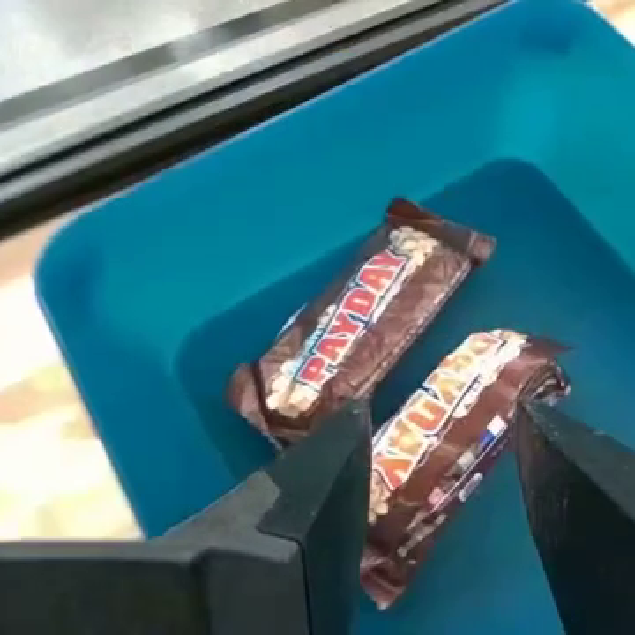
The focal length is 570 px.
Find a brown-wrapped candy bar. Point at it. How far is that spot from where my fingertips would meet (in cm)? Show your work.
Where the fingertips would meet: at (446, 422), depth ~ 11.0 cm
Brown-wrapped candy bar: at (346, 337), depth ~ 18.7 cm
Forward = object depth - fingertip depth = 18.7 - 11.0 = 7.7 cm
Right of the fingertips ~ -2.5 cm
Down from the fingertips ~ -1.4 cm
Straight-line distance = sqrt(forward**2 + right**2 + down**2) = sqrt(7.7**2 + (-2.5)**2 + (-1.4)**2) = 8.2 cm
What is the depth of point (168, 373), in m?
0.203
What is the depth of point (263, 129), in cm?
16.7
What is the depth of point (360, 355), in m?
0.183
